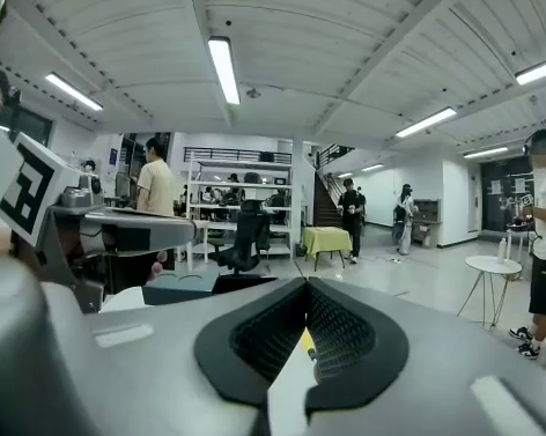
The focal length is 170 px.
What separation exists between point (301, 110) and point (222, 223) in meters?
2.736

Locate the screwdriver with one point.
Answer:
[307,342]

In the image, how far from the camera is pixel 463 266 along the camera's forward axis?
210.6 centimetres

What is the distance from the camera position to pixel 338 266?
2.970 metres

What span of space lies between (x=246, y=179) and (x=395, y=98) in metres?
3.088

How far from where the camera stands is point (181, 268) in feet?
9.185

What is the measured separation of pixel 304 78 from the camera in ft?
6.582

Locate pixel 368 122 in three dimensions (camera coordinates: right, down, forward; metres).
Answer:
(1.956, -2.018, 2.970)

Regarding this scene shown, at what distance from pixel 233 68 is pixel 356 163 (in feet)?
15.627

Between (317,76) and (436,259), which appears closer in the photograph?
(317,76)

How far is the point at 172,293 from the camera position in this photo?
530 mm

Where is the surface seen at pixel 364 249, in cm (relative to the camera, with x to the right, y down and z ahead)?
(223.1, 82.3, 392.6)

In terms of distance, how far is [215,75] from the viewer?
2.009 metres

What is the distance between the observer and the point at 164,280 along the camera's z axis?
22.77 inches

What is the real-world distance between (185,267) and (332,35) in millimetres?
3821

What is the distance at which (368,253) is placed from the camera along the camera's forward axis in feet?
11.727

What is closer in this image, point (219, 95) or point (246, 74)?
point (246, 74)

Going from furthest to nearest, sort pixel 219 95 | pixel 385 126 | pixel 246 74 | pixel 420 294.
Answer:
1. pixel 385 126
2. pixel 219 95
3. pixel 246 74
4. pixel 420 294
